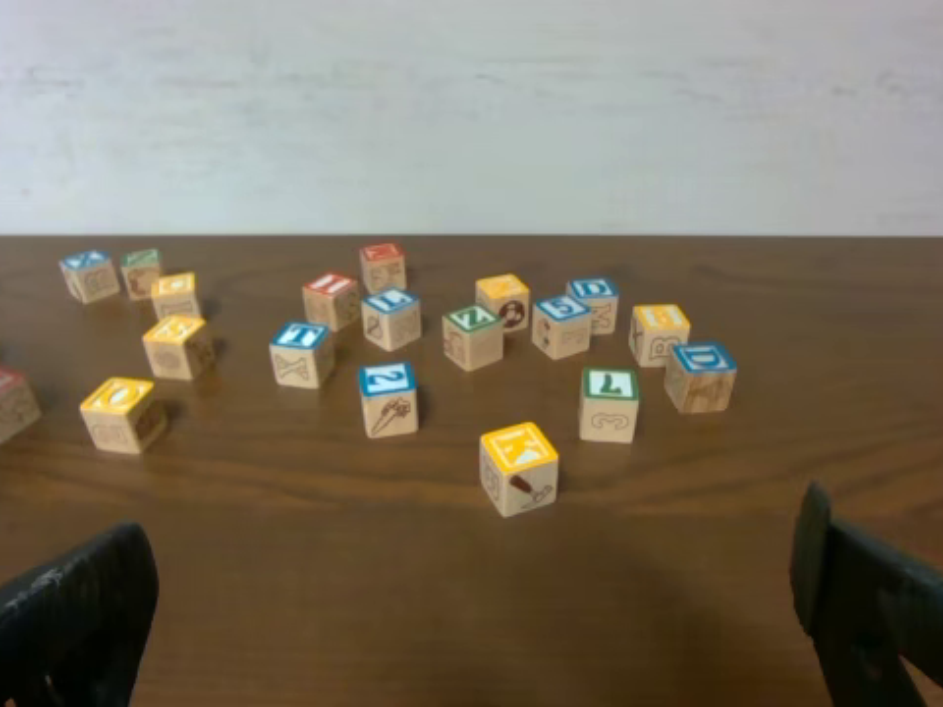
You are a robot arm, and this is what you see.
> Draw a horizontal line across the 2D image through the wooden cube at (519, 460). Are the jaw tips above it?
no
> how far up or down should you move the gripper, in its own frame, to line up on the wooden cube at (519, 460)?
down 10.3 centimeters
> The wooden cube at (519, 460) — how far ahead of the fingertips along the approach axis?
18.3 centimeters
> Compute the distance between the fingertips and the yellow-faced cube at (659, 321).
34.9 centimeters
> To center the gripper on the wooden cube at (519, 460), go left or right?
right
